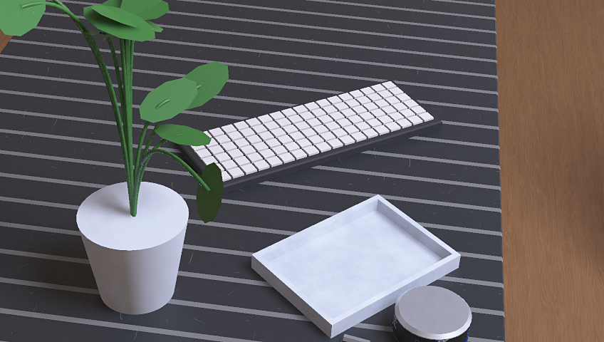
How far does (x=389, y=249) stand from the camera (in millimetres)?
1308

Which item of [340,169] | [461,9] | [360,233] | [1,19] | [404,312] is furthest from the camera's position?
[461,9]

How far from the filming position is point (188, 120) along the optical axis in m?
1.52

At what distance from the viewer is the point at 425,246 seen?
4.312ft

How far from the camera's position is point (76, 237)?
1303 millimetres

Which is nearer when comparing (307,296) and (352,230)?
(307,296)

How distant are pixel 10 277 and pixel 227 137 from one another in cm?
36.5

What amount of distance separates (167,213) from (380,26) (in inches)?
28.51

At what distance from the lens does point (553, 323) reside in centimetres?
250.9

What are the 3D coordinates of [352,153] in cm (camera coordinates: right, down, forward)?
(7.0, -2.4, 146.7)

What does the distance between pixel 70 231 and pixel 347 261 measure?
34.0cm

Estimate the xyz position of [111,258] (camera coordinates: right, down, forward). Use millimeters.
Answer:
(-201, 92, 1134)

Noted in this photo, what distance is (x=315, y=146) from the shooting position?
4.780 feet

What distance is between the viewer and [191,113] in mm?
1537

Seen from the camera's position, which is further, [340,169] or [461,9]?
[461,9]

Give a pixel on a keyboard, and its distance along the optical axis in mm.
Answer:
(310, 134), 1478 mm

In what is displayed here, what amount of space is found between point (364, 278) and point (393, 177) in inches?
8.38

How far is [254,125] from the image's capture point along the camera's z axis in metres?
1.49
